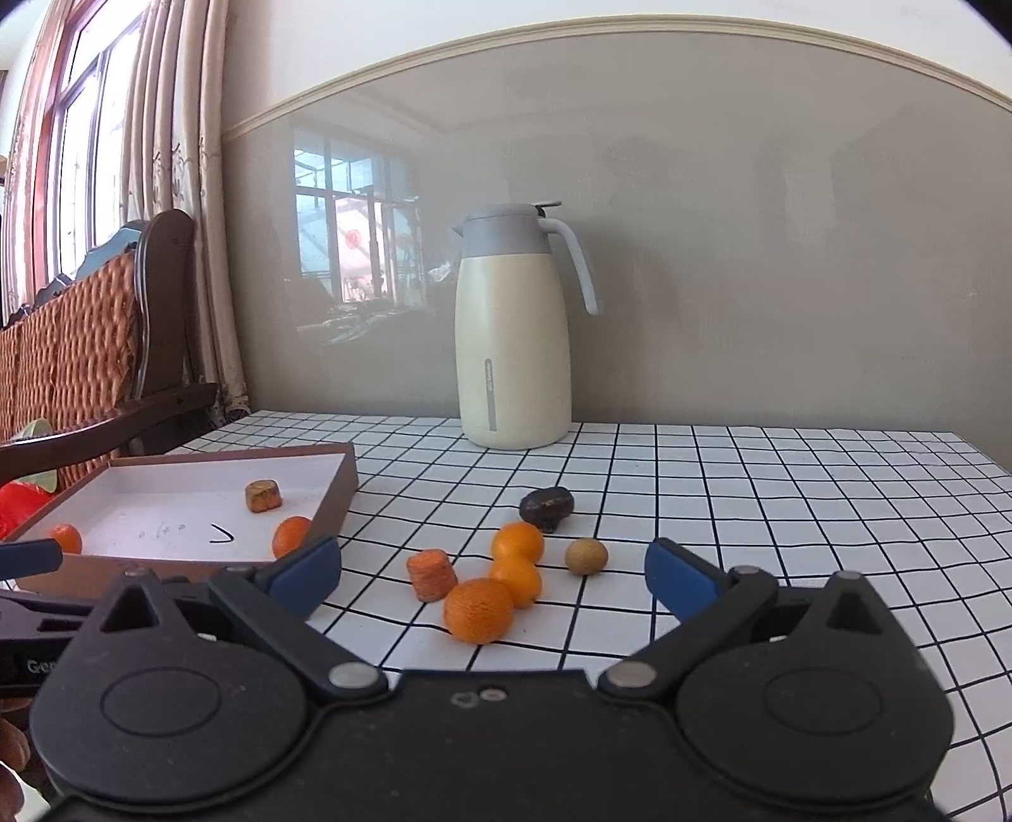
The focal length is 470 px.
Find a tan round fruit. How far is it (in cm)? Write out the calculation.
Position in the image: (585, 554)
Edges: (565, 556), (608, 556)
Span in pixels = 608 - 565 = 43 px
Physical span ≈ 2.8 cm
Depth = focal length · physical span / span in pixels = 470 · 2.8 / 43 = 30.6 cm
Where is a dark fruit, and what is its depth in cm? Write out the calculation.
Position in the image: (546, 506)
Edges: (532, 492), (561, 520)
Span in pixels = √((561 - 532)² + (520 - 492)²) = 40 px
Physical span ≈ 3.0 cm
Depth = focal length · physical span / span in pixels = 470 · 3.0 / 40 = 35.2 cm
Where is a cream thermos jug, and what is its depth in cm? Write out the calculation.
Position in the image: (514, 386)
Edges: (526, 204), (528, 448)
Span in pixels = √((528 - 526)² + (448 - 204)²) = 244 px
Physical span ≈ 26.2 cm
Depth = focal length · physical span / span in pixels = 470 · 26.2 / 244 = 50.5 cm
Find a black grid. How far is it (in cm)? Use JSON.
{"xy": [883, 532], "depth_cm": 27.7}
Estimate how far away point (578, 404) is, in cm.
61.7
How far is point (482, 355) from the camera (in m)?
0.493
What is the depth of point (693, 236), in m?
0.507
